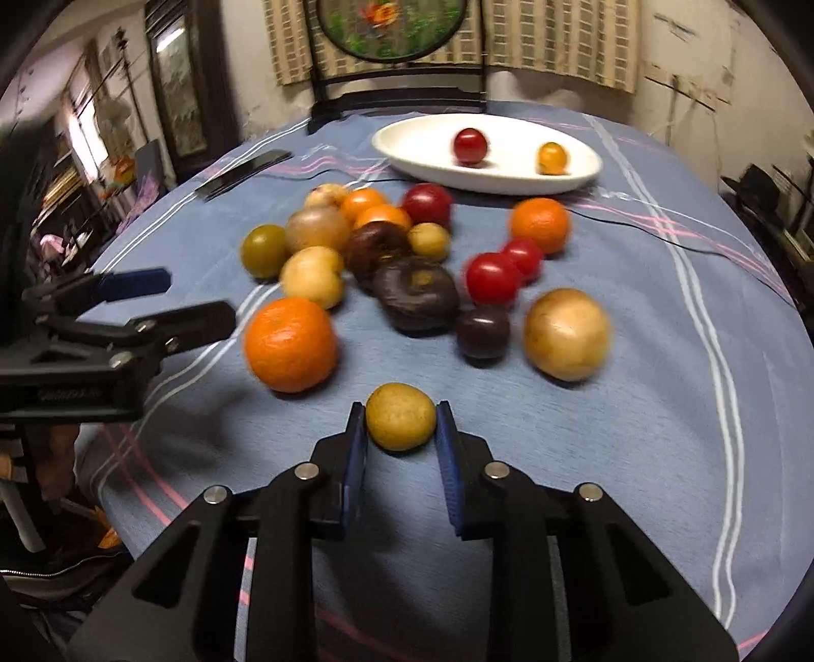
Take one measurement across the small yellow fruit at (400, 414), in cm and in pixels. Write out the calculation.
True span ~ 2.7 cm
Opposite edges: (397, 383), (404, 452)
Span in the image = sqrt((404 - 397)**2 + (452 - 383)**2) = 69 px
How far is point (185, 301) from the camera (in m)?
0.207
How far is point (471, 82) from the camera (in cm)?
87.6
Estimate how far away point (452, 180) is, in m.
0.237
